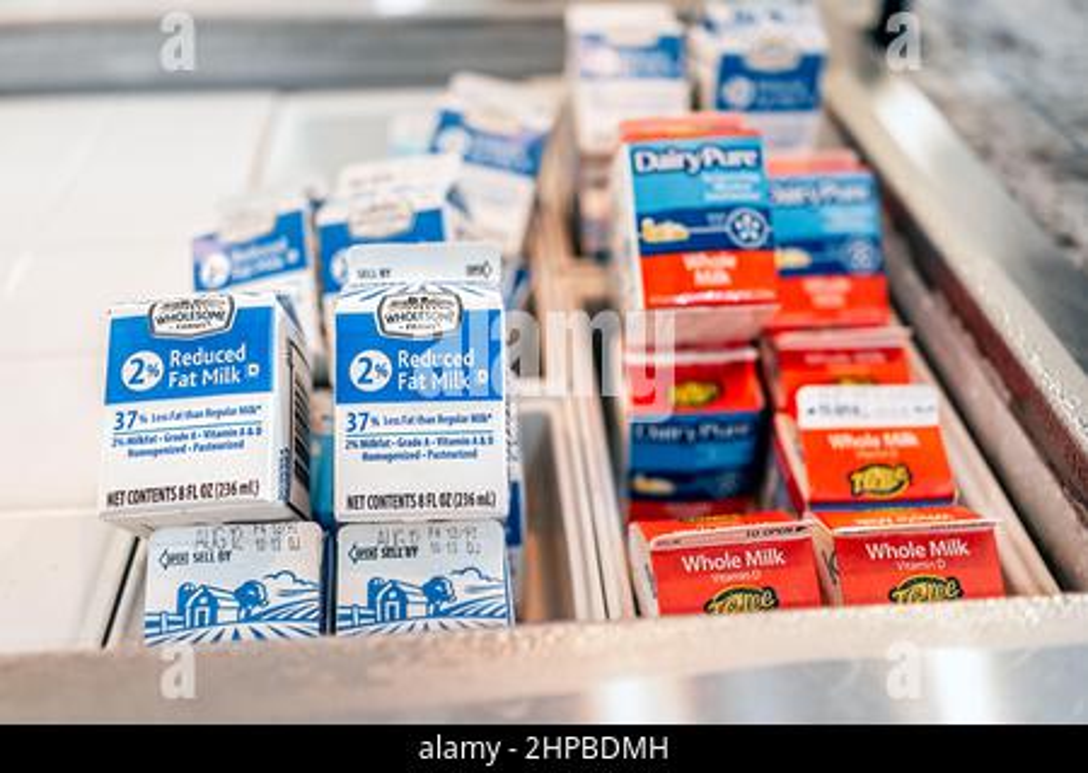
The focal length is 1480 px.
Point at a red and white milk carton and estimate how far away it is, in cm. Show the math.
Position in the image: (724, 564)
Endpoints: (632, 566), (813, 561)
Size in pixels = √((813 − 632)² + (566 − 561)²) = 181 px
Physical size ≈ 7.0 cm
Depth = focal length × physical size ÷ size in pixels = 1480 × 7.0 ÷ 181 = 57.2 cm
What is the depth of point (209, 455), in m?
0.536
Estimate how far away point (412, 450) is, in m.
0.548
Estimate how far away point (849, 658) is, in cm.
50.1
